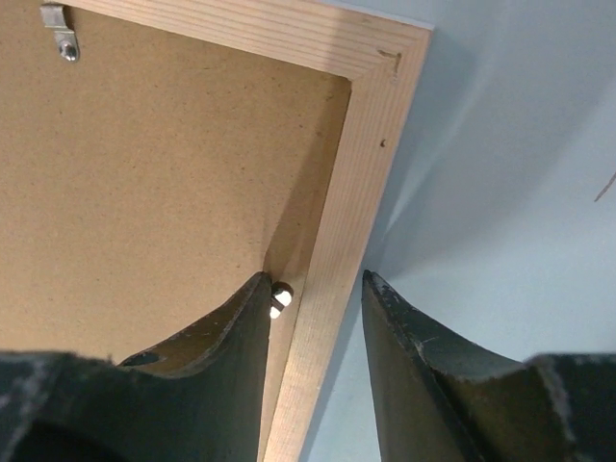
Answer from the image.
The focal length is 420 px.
Operator: Along the viewing direction, how far away is the surface at [251, 42]? A rough figure will do.
Robot: about 0.12 m
Operator: Of the two, the surface at [269, 425] and the surface at [291, 164], which is closest to the camera?
Robot: the surface at [291, 164]
Operator: Estimate the true distance between the surface at [304, 393] and the surface at [291, 164]. A rough figure will do.
Robot: about 0.10 m
Operator: Depth estimate for the surface at [563, 322], please. A rough figure will do.
Robot: about 0.14 m
Operator: depth check: the surface at [269, 239] vs the surface at [304, 393], which is farther
Robot: the surface at [304, 393]
Operator: What is the depth value of the surface at [208, 282]? A rough figure will do.
Robot: about 0.16 m
